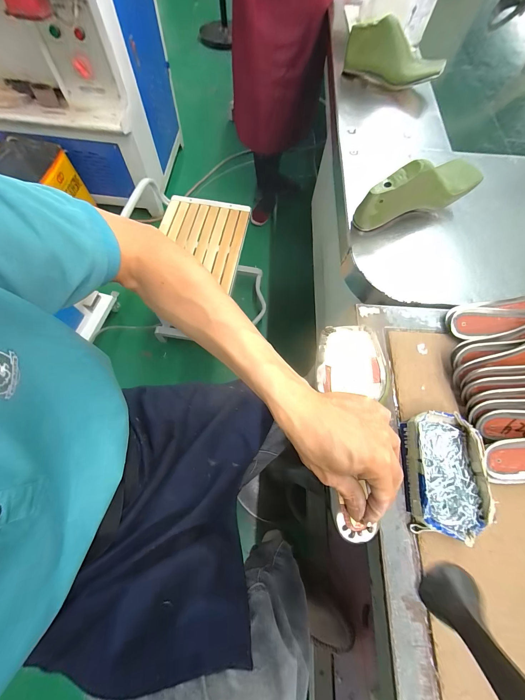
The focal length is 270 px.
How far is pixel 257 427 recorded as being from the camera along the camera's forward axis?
0.523 m

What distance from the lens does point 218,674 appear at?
9.80 inches

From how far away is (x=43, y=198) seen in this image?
19.7 centimetres

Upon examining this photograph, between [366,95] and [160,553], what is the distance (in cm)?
107.0

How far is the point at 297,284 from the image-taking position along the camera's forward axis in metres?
1.505

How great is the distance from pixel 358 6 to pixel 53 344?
1.259m

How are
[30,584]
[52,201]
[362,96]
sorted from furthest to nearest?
[362,96], [30,584], [52,201]

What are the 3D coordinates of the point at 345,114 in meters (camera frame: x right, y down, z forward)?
(0.235, -0.668, 0.754)

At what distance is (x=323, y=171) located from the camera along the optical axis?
3.888 feet

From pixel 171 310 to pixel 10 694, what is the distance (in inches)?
56.64

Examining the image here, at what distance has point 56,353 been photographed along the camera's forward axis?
0.243 m

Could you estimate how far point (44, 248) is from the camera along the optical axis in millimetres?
193

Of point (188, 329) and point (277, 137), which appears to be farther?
point (277, 137)

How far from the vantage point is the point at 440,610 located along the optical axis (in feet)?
0.438

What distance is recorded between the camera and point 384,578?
0.284 m

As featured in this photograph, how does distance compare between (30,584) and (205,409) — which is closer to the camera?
(30,584)

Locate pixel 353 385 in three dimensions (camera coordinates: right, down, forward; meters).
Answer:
(0.097, 0.038, 0.283)

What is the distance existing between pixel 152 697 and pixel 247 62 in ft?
5.119

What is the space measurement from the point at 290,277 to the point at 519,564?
54.27 inches

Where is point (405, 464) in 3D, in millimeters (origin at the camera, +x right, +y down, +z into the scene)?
(173, 138, 322)

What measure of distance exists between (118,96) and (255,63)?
1.761ft

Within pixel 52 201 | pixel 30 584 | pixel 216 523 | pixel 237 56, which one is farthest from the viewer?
pixel 237 56

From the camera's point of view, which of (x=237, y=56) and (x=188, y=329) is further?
(x=237, y=56)
